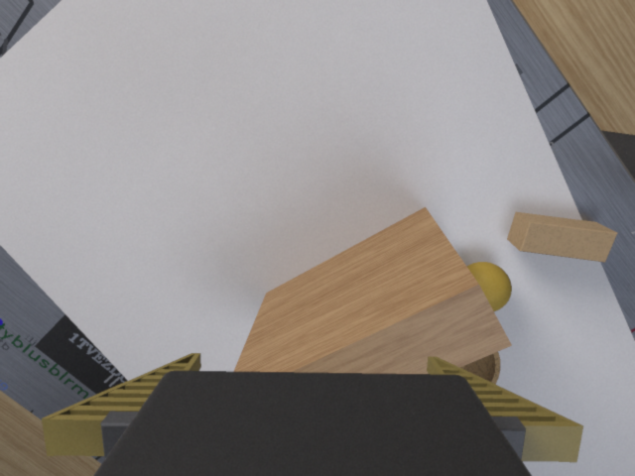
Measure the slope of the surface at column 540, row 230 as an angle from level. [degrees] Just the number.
0
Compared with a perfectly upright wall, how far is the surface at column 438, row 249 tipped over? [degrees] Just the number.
0
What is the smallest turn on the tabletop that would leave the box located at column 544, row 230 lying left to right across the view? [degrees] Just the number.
6
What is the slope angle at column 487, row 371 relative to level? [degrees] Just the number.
64
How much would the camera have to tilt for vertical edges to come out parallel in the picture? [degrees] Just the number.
69
